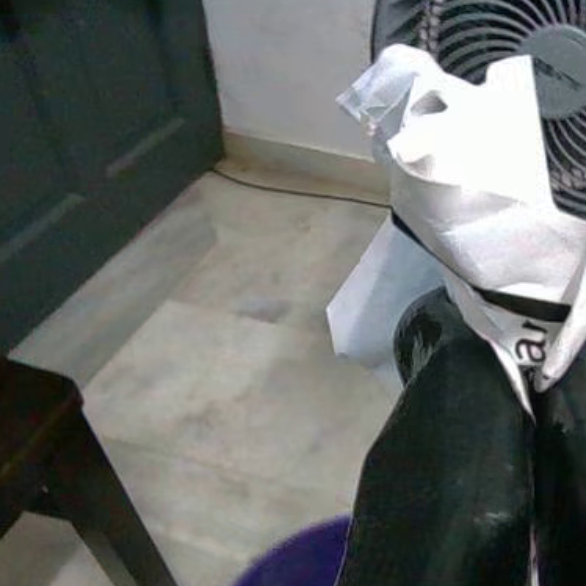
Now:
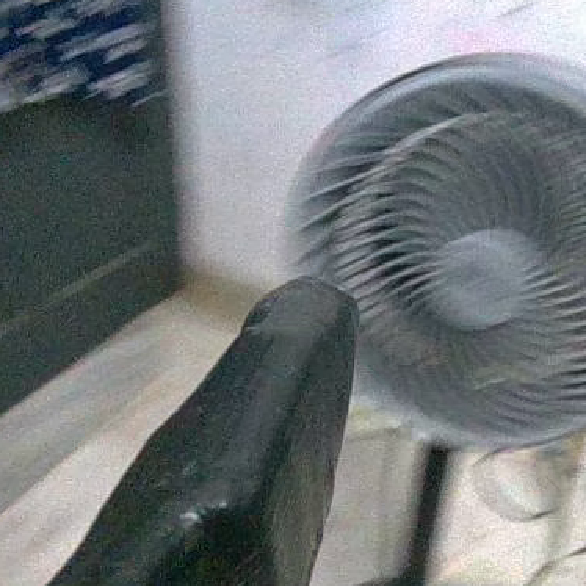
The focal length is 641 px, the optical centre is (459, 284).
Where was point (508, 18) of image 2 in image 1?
out of view
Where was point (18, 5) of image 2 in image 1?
out of view
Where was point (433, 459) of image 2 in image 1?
hidden
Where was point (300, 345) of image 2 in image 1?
on the gripper
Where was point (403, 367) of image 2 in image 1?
hidden
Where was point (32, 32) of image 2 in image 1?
out of view
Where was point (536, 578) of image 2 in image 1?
out of view
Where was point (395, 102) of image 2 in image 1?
out of view
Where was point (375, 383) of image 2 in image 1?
hidden
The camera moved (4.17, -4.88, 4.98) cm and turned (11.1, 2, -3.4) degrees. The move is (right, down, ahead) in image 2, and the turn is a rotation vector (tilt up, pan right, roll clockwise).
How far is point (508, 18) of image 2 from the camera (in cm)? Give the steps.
Match in image 1: out of view, so can't triangulate
Estimated depth: about 104.2 cm
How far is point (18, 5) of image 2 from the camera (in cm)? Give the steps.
Match in image 1: out of view, so can't triangulate
Estimated depth: about 84.4 cm
